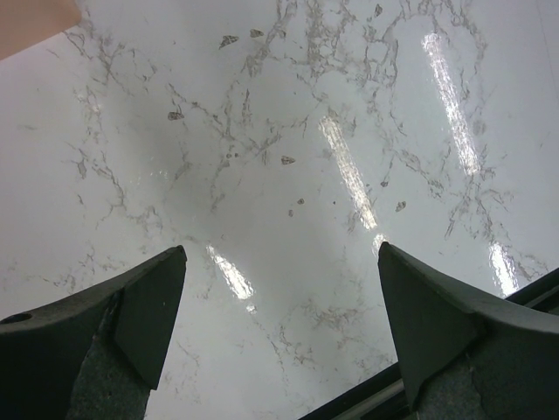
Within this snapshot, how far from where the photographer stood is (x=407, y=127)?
0.895 ft

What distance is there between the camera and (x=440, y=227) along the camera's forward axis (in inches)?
11.75

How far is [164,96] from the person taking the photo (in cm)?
23.3

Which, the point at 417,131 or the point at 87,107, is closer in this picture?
the point at 87,107

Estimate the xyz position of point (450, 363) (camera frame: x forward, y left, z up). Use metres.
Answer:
(0.085, -0.042, -0.038)

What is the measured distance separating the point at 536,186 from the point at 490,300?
0.29m

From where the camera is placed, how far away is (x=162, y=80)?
0.23 meters

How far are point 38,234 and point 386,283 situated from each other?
0.23 m

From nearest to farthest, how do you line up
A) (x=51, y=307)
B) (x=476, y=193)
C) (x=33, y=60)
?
(x=51, y=307)
(x=33, y=60)
(x=476, y=193)

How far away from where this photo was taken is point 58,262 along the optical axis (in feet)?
0.80

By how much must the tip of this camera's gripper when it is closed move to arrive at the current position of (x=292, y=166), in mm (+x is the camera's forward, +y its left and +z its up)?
(112, -8, 52)

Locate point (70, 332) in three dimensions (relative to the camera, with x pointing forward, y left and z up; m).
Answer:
(0.070, 0.044, -0.025)

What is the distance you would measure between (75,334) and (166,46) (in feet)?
0.69

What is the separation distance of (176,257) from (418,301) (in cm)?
9.1

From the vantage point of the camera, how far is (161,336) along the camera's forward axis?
12.0 cm

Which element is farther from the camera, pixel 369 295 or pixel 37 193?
pixel 369 295

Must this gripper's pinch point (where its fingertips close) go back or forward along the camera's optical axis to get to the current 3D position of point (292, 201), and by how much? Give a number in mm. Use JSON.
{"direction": "forward", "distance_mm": 118}

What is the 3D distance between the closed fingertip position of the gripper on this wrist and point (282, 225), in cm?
12.1

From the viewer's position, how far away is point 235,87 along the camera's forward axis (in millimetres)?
241

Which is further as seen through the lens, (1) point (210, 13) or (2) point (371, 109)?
(2) point (371, 109)

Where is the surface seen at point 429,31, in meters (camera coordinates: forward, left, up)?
(0.260, -0.111, 0.138)

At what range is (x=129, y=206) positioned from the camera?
24.4 cm

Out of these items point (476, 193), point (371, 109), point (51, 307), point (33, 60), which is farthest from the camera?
point (476, 193)

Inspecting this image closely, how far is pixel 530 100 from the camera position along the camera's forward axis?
0.29 m

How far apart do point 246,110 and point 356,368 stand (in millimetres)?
245

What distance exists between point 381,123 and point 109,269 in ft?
0.77

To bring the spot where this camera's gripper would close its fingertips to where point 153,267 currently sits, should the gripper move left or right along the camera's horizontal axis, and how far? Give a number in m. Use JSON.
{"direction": "left", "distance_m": 0.042}
